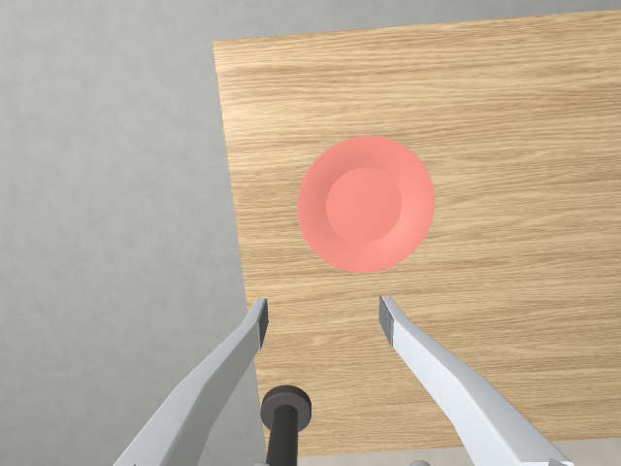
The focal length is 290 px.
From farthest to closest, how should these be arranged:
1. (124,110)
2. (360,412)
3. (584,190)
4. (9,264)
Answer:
1. (9,264)
2. (124,110)
3. (360,412)
4. (584,190)

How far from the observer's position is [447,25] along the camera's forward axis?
1.241ft

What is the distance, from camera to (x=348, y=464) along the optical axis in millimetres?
564

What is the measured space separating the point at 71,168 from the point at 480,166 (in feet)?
4.06

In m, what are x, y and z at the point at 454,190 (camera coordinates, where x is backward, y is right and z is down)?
(-0.430, 0.215, -0.063)

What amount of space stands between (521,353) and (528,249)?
7.49 inches

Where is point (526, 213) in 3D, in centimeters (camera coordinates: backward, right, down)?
(-43.8, 32.9, -3.0)

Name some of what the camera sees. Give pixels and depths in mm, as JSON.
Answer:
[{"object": "plate", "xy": [366, 204], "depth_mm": 430}]

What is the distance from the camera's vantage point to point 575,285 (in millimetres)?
467

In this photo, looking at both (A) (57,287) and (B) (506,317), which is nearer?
(B) (506,317)

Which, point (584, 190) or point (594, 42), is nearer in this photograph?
point (594, 42)

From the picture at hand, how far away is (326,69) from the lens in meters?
0.39

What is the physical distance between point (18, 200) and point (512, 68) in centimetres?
146.8

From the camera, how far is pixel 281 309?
47.4cm

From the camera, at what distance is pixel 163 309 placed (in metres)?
1.13

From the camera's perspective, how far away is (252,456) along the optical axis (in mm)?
1308

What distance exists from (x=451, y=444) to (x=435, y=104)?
602 mm

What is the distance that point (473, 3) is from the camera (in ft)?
2.92
